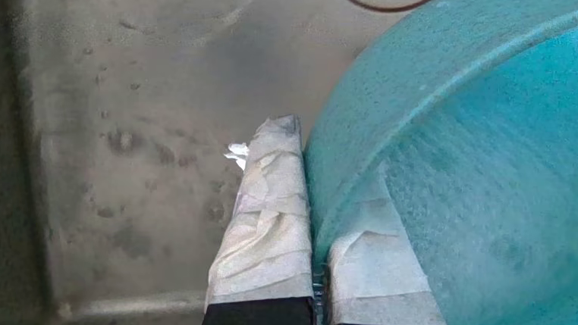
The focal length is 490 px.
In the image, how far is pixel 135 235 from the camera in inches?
13.32

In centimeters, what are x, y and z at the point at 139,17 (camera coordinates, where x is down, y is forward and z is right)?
(-9.1, 30.2, -9.4)

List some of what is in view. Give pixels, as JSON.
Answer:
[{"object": "bowl", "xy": [565, 181]}]

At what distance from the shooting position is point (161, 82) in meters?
0.316

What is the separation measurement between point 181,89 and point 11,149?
4.29 inches

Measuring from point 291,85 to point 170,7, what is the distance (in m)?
0.095

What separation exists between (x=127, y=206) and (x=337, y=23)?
0.190 meters

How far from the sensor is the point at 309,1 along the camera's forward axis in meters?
0.328

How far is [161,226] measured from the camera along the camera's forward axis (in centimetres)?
34.2

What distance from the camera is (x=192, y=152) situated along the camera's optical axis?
334 millimetres

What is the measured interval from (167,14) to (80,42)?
2.24 inches

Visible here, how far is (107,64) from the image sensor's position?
0.304 meters

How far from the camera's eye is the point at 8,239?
0.868 ft

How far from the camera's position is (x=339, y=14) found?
1.102ft

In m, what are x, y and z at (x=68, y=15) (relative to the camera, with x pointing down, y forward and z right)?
(-0.090, 0.290, -0.134)
